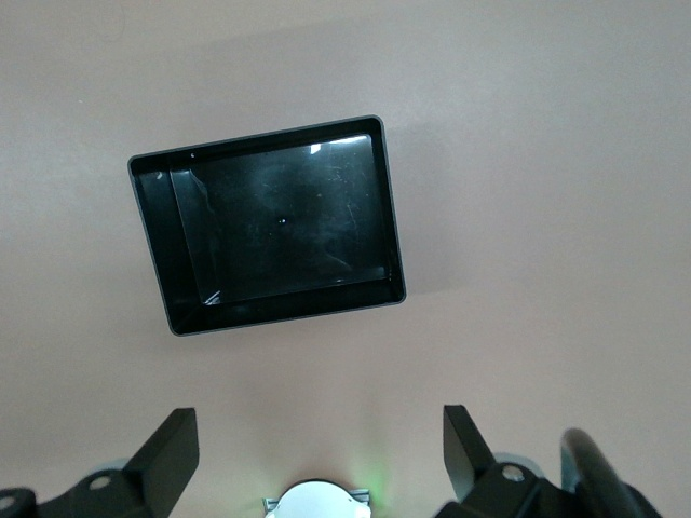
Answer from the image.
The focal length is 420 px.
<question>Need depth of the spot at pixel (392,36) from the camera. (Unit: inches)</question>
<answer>22.6 inches.</answer>
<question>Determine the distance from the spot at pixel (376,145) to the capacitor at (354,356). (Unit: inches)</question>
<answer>I don't see any capacitor in this image.</answer>
